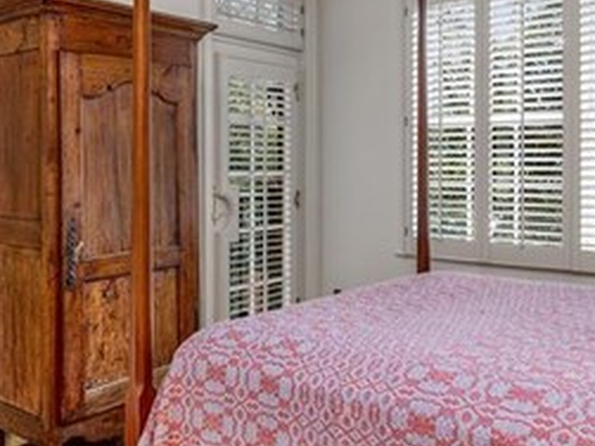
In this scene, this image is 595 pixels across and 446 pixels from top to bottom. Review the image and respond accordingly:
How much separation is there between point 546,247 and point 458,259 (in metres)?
0.53

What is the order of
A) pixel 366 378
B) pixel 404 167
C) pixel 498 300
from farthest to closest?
pixel 404 167 > pixel 498 300 > pixel 366 378

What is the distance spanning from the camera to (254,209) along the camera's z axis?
4241mm

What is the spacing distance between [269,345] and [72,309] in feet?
4.46

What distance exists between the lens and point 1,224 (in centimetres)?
306

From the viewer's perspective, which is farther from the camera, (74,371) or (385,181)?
(385,181)

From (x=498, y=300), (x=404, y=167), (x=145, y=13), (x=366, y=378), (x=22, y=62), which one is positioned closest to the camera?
(x=366, y=378)

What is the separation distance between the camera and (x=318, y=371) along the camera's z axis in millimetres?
1660

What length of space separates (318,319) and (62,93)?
145 centimetres

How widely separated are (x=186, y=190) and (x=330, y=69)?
5.49 ft

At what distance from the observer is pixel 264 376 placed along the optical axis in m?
1.72

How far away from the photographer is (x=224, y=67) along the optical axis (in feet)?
13.2

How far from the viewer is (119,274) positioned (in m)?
3.06

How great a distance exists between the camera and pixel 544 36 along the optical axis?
3607 millimetres

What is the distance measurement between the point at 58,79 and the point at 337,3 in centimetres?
226

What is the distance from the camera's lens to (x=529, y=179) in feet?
12.2

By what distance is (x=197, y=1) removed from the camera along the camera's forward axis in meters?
3.91

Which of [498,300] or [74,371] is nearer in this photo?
[498,300]

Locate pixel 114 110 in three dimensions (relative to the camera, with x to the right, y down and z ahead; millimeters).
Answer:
(-751, -477, 3006)

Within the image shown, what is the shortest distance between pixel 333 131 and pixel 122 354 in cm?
209

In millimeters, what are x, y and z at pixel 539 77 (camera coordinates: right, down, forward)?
(1272, -767, 3628)

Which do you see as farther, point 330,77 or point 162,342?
point 330,77

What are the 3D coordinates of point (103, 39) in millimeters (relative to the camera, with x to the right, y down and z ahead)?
(-784, -754, 2915)
